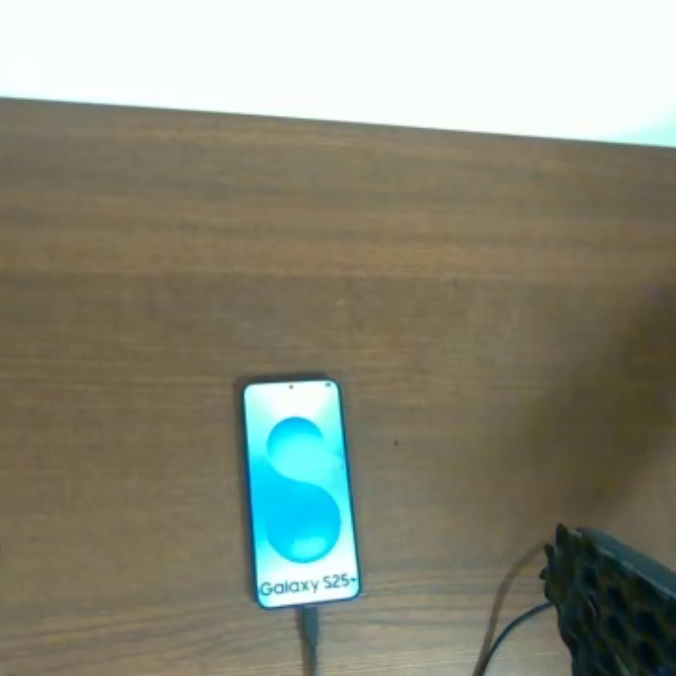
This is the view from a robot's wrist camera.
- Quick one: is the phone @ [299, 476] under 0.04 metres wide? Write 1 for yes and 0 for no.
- 0
